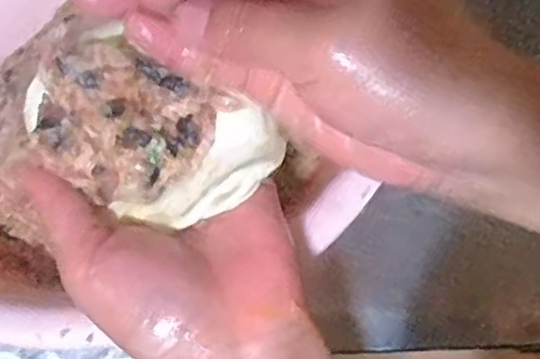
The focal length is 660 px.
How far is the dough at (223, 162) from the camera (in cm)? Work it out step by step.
Edge pixels: (80, 34), (251, 195)
True size: about 9.0 cm
Apparent size = sqrt((251 - 80)^2 + (195 - 34)^2) = 235 px
Depth = focal length * true size / apparent size = 660 * 9.0 / 235 = 25.3 cm
